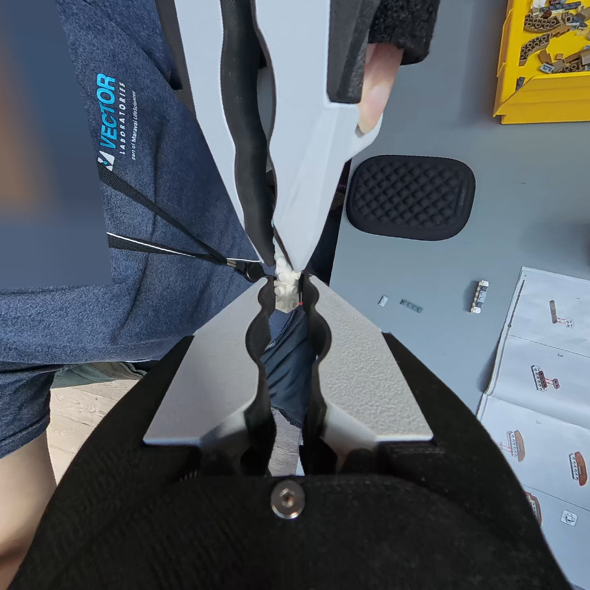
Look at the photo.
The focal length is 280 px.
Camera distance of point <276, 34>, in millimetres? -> approx. 78 millimetres
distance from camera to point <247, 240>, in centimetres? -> approx. 43.3 centimetres
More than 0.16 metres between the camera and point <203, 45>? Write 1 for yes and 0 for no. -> 0
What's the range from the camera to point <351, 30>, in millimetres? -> approx. 67 millimetres
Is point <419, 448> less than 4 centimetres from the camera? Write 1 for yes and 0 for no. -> 0
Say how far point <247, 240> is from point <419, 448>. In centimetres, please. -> approx. 40.2 centimetres
